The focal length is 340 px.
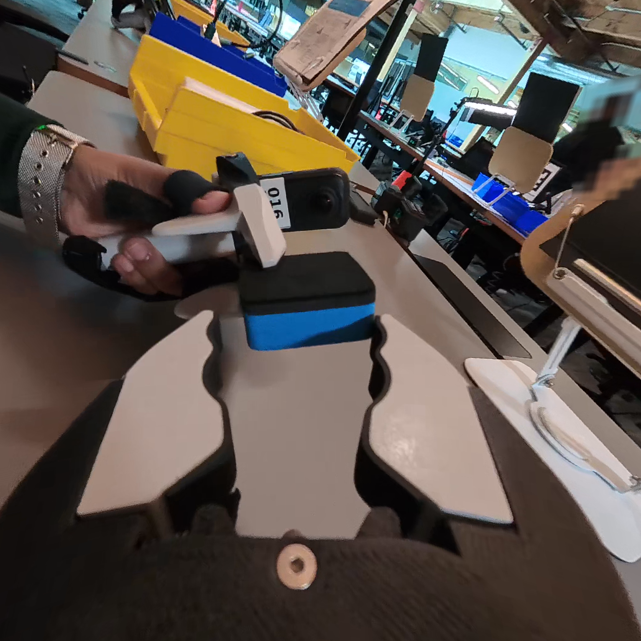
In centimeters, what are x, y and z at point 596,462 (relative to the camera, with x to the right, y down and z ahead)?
(30.3, 15.8, 38.8)

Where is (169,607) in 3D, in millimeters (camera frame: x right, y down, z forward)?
(-21, 39, 43)

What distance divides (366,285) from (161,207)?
0.130m

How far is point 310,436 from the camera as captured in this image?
0.774 ft

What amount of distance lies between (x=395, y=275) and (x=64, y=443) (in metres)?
0.513

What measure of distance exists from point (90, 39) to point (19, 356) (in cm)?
83.6

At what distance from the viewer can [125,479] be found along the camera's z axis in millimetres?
62

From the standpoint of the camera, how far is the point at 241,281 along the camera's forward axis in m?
0.135

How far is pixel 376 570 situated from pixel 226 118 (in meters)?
0.462

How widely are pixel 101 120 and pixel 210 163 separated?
169 mm

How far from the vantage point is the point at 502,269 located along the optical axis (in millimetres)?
1826

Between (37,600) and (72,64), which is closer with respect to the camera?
(37,600)

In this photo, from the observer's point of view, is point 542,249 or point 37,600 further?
point 542,249

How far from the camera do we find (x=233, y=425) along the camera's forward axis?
0.212m

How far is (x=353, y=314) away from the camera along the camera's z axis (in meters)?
0.127

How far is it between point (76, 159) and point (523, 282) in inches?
79.61

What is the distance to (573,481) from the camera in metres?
0.348

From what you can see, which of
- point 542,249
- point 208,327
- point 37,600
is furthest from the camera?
point 542,249

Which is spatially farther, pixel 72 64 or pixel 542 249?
pixel 72 64

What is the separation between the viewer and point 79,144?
7.96 inches

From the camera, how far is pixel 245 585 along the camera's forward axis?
0.151 ft

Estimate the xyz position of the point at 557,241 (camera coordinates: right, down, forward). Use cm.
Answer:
(23.6, -7.8, 35.9)

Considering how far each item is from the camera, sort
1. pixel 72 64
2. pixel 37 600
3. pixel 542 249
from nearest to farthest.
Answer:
pixel 37 600 → pixel 542 249 → pixel 72 64
